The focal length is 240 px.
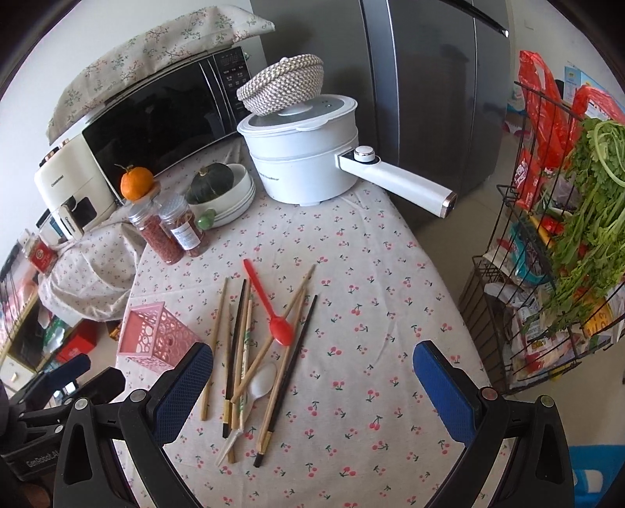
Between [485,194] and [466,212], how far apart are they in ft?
0.729

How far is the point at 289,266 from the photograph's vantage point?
0.391m

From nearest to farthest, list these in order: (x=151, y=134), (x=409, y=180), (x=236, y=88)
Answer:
(x=409, y=180) < (x=151, y=134) < (x=236, y=88)

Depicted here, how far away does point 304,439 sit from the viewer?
0.758 feet

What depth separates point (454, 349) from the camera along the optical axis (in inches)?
10.09

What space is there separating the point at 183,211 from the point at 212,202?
66 millimetres

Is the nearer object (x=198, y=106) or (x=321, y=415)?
(x=321, y=415)

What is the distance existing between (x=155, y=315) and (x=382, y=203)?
43.4cm

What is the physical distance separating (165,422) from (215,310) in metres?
0.323

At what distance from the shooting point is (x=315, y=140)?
34.8 cm

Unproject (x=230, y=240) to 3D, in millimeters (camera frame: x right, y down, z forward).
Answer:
(-167, -68, 456)

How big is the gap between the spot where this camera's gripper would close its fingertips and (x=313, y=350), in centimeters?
18.1

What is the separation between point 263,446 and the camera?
0.225 meters

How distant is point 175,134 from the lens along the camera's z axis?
0.454m

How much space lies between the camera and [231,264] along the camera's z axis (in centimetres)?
41.7

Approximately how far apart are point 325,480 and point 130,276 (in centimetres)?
75.7

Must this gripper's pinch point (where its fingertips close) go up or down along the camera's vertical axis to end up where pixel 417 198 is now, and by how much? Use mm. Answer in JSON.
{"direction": "up", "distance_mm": 145}

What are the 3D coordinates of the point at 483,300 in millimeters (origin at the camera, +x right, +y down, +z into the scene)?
(348, 53, 408)

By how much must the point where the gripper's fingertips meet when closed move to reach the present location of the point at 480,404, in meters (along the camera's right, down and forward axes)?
(0.055, 0.007, -0.071)

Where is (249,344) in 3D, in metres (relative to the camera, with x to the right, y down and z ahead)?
(-0.090, 0.097, 0.317)

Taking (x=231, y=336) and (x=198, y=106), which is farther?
(x=198, y=106)

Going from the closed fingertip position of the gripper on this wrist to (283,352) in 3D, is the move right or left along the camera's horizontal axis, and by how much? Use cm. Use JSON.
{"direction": "left", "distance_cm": 4.1}

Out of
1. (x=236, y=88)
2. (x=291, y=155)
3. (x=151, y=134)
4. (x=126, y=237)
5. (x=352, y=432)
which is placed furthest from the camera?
(x=126, y=237)

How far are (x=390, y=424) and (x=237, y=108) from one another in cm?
71.4

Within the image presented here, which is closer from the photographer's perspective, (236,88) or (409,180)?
(409,180)

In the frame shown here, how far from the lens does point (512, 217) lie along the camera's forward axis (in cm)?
31.5

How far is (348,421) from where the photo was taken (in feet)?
0.775
